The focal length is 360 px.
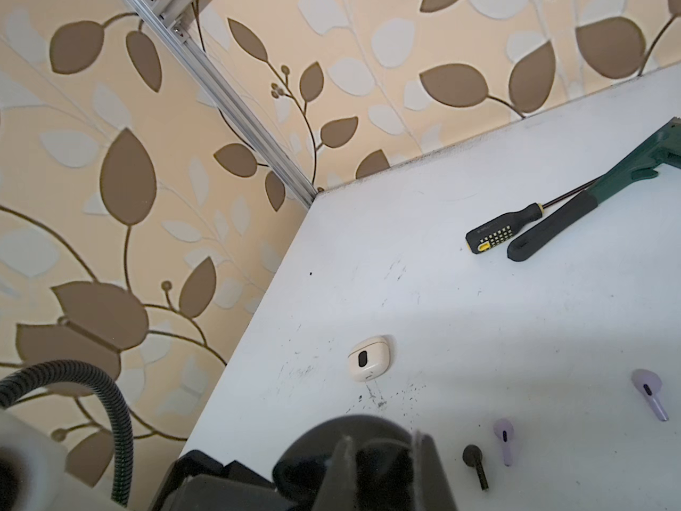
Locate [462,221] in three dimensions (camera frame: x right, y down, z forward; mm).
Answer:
(173, -44, 487)

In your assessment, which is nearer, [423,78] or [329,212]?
[423,78]

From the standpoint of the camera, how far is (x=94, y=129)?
0.614 m

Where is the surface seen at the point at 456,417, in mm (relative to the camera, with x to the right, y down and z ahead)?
(111, 143, 328)

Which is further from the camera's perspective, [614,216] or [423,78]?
[423,78]

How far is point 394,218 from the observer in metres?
0.596

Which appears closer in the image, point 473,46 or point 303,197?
point 473,46

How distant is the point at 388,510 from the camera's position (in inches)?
3.42

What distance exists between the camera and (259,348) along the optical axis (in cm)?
60.6

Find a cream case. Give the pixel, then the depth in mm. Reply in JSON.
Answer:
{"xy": [369, 356], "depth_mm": 413}

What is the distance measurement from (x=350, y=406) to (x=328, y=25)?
549 millimetres

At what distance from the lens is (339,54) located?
0.624 m

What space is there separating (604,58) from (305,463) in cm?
61.7

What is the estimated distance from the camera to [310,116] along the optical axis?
746 millimetres

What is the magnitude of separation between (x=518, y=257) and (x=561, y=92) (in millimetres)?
313

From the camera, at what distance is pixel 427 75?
587mm

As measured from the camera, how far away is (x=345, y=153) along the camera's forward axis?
0.780m

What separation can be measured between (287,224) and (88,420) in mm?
487
